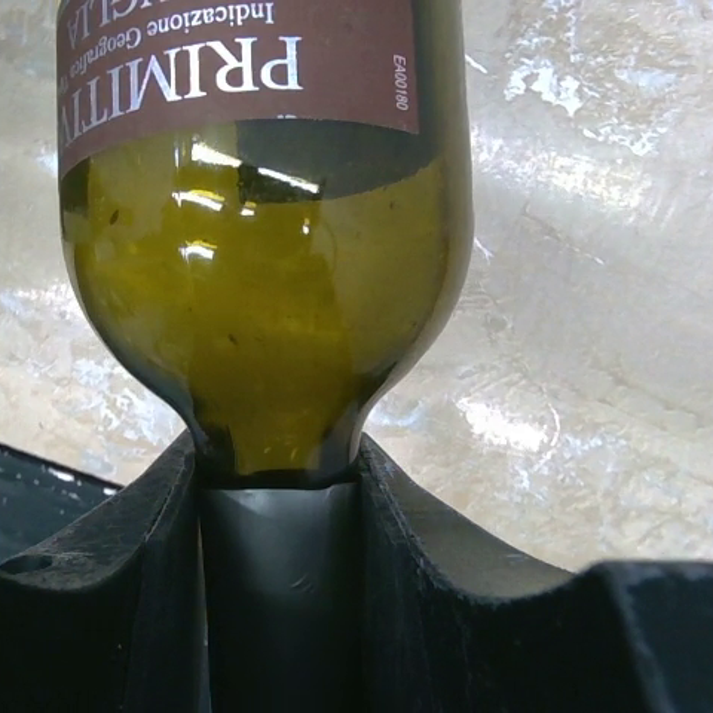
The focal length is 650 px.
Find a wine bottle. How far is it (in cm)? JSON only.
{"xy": [268, 171], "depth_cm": 8.7}
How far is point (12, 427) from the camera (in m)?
0.32
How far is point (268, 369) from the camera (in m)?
0.10
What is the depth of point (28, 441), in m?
0.32
